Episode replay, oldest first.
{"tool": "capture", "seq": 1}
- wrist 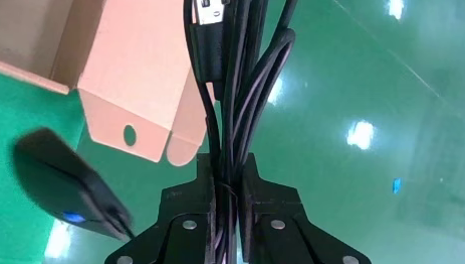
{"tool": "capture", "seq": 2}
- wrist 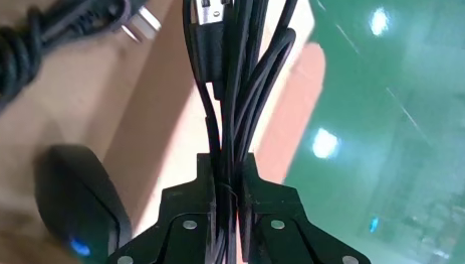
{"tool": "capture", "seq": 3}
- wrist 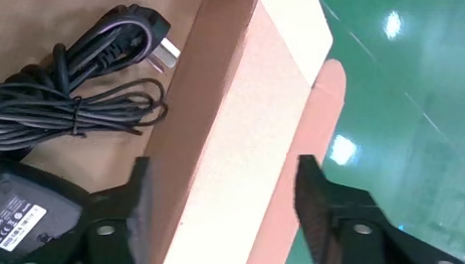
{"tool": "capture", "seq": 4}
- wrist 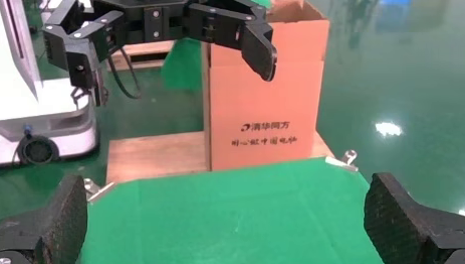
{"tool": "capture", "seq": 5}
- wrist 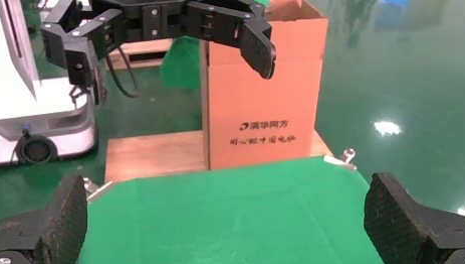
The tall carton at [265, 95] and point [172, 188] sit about 68.8 cm from each other.
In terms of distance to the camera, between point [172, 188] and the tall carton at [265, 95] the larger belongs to the tall carton at [265, 95].
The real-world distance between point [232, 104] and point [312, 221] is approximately 74.3 cm.
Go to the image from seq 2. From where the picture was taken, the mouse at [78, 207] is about 23.7 cm away.
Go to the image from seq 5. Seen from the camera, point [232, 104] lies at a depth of 149.6 cm.
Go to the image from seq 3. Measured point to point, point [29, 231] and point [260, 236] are 25.2 cm apart.
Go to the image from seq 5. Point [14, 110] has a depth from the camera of 195.7 cm.
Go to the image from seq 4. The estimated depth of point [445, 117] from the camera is 231.0 cm.
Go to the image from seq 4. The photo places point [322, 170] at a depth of 95.4 cm.
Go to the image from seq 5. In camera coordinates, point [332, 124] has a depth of 223.0 cm.
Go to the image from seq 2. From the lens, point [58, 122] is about 28.0 cm away.
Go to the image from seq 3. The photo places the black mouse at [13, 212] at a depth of 22.4 cm.
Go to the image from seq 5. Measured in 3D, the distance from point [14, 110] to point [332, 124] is 152.0 cm.
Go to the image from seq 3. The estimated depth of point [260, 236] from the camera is 43.5 cm.
